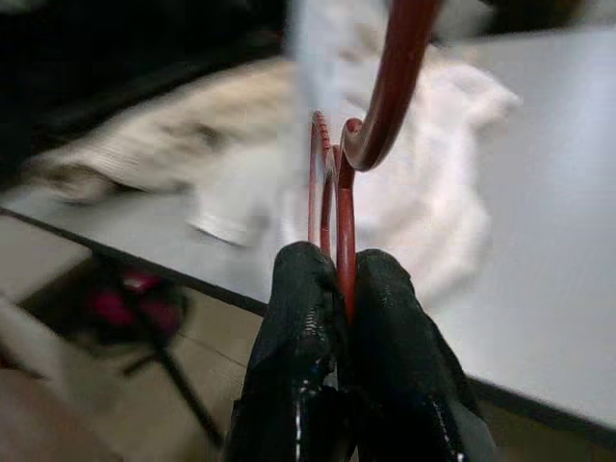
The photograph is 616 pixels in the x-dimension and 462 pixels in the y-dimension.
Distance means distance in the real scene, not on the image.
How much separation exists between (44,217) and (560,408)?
1.530 feet

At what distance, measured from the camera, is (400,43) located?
0.171 feet

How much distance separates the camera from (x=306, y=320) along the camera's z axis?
6.3 cm

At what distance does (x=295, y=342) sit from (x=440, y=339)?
26 mm

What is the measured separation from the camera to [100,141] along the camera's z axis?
1.497 ft

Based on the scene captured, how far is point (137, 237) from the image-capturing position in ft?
1.109

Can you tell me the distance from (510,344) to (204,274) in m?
0.196

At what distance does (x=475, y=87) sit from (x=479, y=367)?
324mm

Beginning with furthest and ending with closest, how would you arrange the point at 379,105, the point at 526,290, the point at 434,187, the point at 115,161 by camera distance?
the point at 115,161, the point at 434,187, the point at 526,290, the point at 379,105

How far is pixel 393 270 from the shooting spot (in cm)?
8.0

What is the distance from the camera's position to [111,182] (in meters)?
0.428

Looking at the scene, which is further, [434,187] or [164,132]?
[164,132]

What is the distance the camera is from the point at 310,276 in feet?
0.242

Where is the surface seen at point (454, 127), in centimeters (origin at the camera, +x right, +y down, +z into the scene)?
(13.0, -9.1, 34.3)

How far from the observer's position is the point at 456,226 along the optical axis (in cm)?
26.0

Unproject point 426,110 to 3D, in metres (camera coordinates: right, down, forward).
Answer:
(0.105, -0.106, 0.344)

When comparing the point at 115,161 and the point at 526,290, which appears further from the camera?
the point at 115,161

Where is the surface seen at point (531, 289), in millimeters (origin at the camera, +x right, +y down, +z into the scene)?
(120, 32, 208)

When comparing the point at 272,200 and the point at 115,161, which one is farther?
the point at 115,161

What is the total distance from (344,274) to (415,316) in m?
0.018

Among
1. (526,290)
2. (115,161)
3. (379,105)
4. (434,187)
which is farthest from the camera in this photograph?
(115,161)

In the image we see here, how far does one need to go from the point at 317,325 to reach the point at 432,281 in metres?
0.178

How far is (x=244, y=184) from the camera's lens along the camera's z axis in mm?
341
